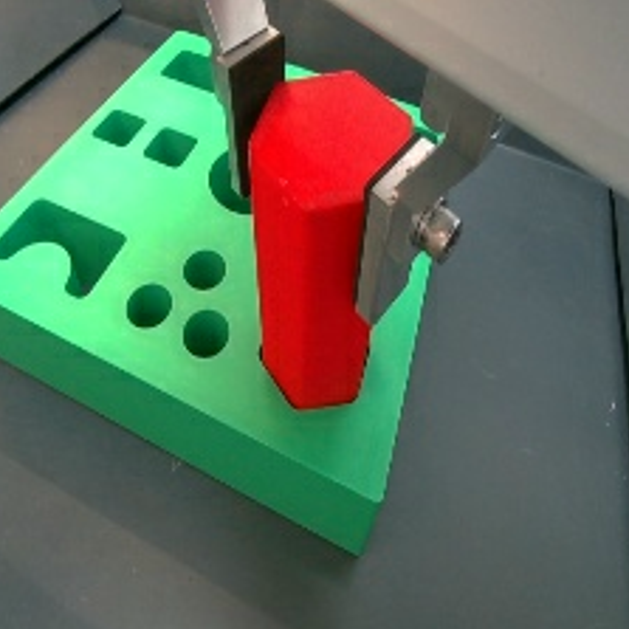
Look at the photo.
Need the camera-distance difference: the surface at column 353, row 43 minus the surface at column 111, row 125. Answer in mm.
I'd say 115 millimetres.
hey which is further back, the surface at column 131, row 311 or the surface at column 63, row 9
The surface at column 63, row 9 is farther.
What is the distance between the camera and the surface at column 148, row 218 (mm)?
Looks like 241 millimetres.
What's the distance to the surface at column 272, row 176 from the camera position (mm)?
Estimated at 123 millimetres.
